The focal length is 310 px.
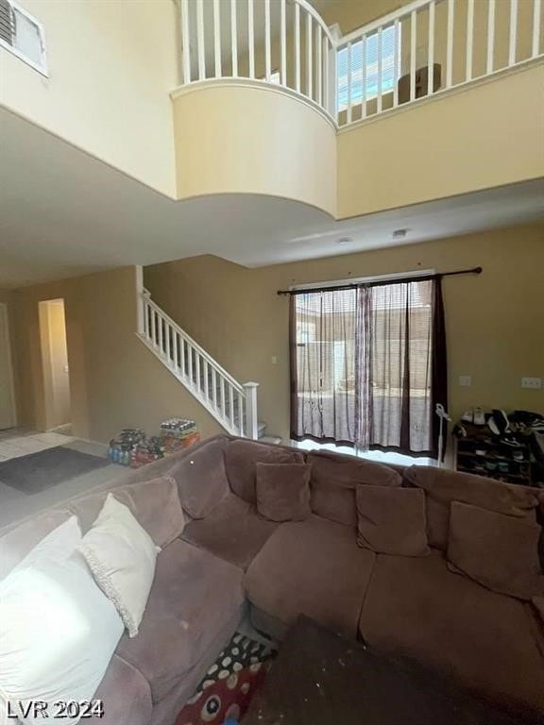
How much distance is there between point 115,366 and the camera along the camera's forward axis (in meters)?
4.33

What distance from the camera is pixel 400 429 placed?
3.63 metres

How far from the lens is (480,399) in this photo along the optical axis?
3.33 meters

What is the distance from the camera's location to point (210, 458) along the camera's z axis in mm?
2229

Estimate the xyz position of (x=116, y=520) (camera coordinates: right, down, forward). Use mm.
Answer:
(-701, 714, 1406)

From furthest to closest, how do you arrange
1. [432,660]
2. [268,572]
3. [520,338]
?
[520,338], [268,572], [432,660]

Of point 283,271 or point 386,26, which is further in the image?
point 283,271

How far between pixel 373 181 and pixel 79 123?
6.29 feet

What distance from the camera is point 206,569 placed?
5.08ft

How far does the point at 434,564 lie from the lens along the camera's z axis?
5.16ft

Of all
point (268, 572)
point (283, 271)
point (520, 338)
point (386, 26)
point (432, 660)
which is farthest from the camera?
point (283, 271)

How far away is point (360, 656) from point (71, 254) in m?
4.19

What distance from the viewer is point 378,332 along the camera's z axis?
12.3 feet

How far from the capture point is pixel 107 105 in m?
1.80

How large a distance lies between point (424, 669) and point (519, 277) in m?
3.38

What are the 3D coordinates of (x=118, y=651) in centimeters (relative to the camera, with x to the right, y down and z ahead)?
(-57, 107, 115)

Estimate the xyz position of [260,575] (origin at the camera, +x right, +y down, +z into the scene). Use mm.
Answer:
(-58, 1048, 1533)

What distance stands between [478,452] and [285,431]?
7.67ft

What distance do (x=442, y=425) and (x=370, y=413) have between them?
2.55 ft

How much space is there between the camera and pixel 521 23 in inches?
99.8

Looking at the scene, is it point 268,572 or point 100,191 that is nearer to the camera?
point 268,572

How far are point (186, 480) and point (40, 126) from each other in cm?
206

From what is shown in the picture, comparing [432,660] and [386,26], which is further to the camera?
[386,26]
